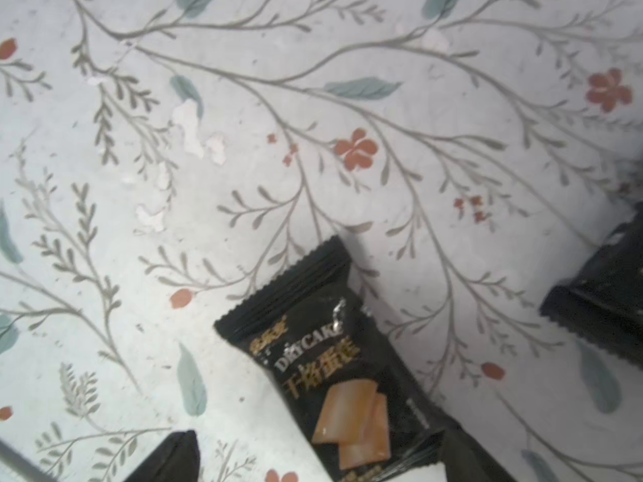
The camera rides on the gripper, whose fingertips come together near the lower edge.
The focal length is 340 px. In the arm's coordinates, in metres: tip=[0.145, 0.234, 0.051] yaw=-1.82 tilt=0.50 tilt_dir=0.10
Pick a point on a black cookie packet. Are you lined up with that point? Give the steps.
Black cookie packet: at (371, 423)
Going straight down, the gripper lands at: (332, 418)
Offset right in the picture ≈ 0.014 m
Offset up in the picture ≈ -0.002 m
Picture right, in the arm's axes = (cos(yaw), sin(yaw)) = (cos(-1.82), sin(-1.82)) = (-0.247, -0.969)
Picture up, in the arm's axes = (-sin(yaw), cos(yaw)) = (0.969, -0.247)
Move = offset right × picture right + offset up × picture up = 0.014 × (-0.247, -0.969) + (-0.002) × (0.969, -0.247) = (-0.005, -0.013) m
Target = tip + move = (0.145, 0.234) + (-0.005, -0.013) = (0.140, 0.221) m
Distance to move = √((-0.005)² + (-0.013)²) = 0.014 m
Lined up (within 0.02 m)? 0.014 < 0.02, so yes
